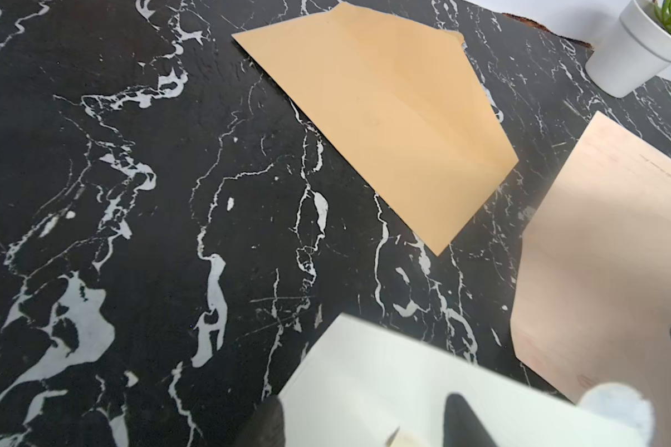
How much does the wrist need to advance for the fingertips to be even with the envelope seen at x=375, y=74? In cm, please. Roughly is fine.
Roughly 28cm.
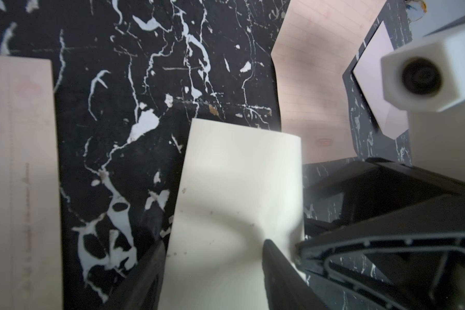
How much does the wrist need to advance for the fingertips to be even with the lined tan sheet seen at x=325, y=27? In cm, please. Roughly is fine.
Roughly 15cm.
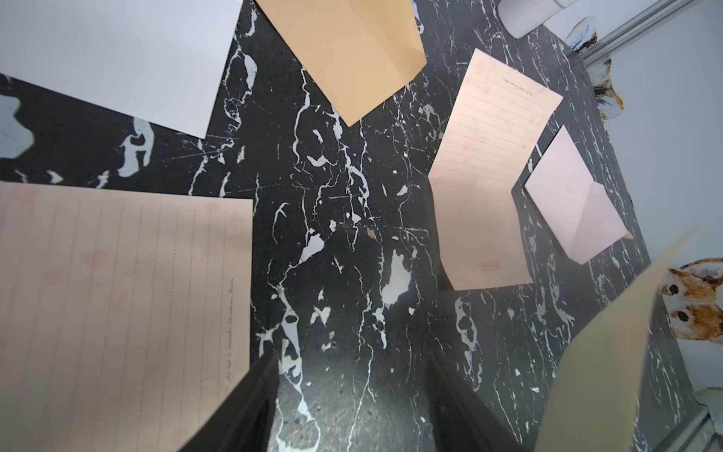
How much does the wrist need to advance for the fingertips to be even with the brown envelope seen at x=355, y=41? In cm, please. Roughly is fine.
Roughly 22cm.
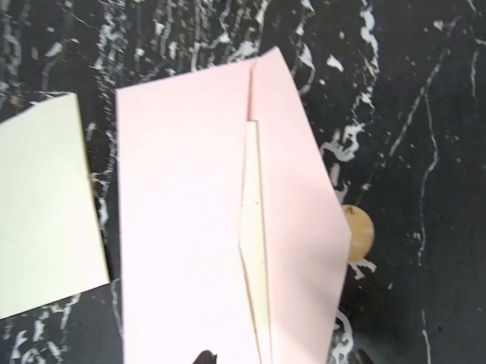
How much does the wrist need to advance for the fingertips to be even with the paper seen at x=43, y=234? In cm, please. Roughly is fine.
Roughly 12cm.
